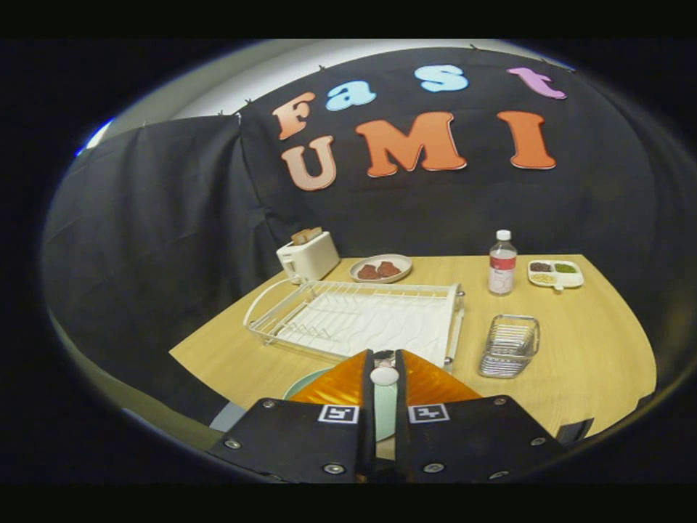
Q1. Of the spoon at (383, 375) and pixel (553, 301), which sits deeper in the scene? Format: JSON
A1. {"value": "pixel (553, 301)"}

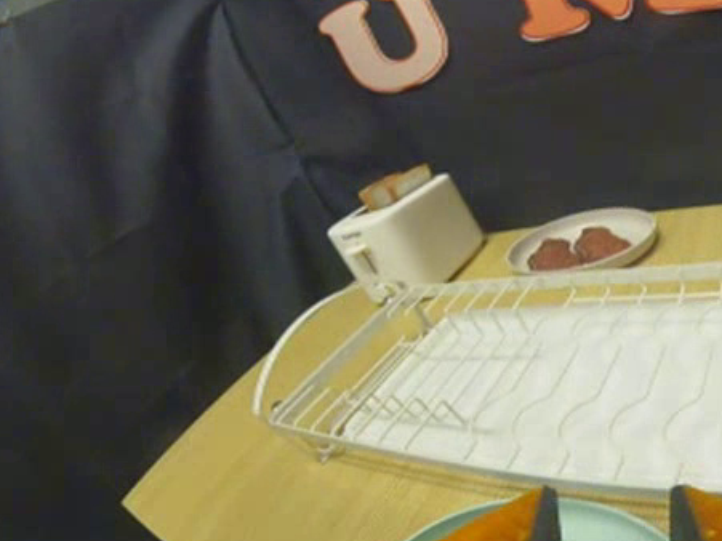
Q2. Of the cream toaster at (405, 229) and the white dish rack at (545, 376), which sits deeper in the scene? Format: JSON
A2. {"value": "cream toaster"}

